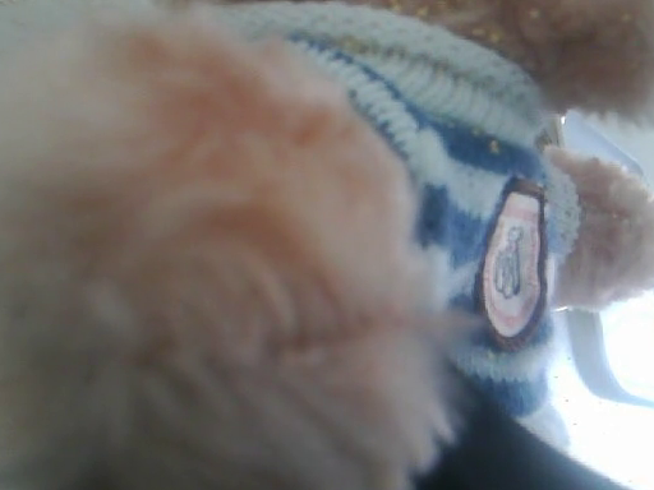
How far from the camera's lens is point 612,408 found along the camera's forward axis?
19.15 inches

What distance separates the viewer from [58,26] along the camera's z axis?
0.857 ft

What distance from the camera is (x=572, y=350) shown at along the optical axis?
1.564ft

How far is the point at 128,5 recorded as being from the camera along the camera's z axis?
289mm

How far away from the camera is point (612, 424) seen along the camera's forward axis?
0.479 m

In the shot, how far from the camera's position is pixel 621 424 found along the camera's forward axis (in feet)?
1.602

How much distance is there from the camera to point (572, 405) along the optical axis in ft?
1.475

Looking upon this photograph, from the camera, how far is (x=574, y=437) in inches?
17.22
